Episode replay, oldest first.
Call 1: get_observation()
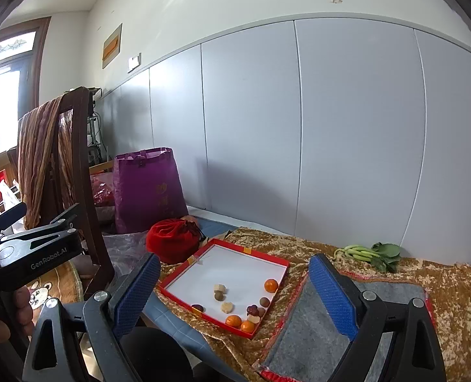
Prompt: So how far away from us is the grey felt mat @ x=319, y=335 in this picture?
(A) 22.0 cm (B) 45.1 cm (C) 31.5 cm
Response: (C) 31.5 cm

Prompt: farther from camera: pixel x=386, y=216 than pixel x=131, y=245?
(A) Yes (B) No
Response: (B) No

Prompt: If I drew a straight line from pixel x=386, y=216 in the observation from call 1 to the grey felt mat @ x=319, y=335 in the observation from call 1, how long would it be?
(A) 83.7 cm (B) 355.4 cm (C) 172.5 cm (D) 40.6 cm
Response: (D) 40.6 cm

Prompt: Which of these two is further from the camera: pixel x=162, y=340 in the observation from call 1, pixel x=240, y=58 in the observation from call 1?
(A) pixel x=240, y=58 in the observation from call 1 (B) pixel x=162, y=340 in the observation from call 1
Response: (A) pixel x=240, y=58 in the observation from call 1

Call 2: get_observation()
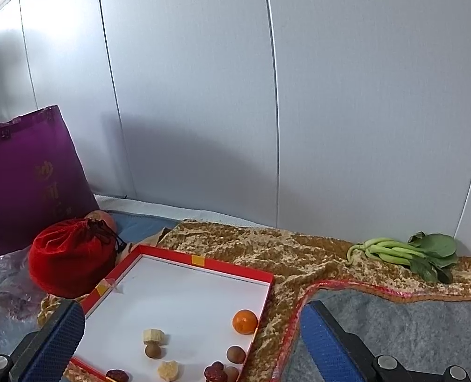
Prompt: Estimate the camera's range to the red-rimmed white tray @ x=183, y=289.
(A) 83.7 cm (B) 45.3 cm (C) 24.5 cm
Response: (B) 45.3 cm

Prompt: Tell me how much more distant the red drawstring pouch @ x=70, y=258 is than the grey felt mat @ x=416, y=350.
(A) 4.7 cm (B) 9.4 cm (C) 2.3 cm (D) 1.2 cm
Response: (B) 9.4 cm

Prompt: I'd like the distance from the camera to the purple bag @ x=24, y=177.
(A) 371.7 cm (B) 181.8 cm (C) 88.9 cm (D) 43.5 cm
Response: (D) 43.5 cm

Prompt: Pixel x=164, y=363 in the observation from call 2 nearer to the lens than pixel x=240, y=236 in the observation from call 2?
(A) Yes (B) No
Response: (A) Yes

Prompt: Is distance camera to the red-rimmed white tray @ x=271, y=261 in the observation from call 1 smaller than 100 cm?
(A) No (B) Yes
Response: (B) Yes

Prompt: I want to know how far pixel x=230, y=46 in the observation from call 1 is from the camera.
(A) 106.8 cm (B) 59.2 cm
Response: (B) 59.2 cm

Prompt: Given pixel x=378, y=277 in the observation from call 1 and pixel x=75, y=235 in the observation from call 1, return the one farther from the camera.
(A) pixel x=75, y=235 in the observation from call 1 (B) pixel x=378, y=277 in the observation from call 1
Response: (B) pixel x=378, y=277 in the observation from call 1

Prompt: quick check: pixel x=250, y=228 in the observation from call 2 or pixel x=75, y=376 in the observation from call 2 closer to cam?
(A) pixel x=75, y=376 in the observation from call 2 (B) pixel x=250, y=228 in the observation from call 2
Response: (A) pixel x=75, y=376 in the observation from call 2

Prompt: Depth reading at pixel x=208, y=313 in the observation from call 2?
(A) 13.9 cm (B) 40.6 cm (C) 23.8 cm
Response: (B) 40.6 cm

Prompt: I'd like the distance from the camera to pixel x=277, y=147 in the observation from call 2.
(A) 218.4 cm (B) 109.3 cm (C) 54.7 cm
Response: (C) 54.7 cm

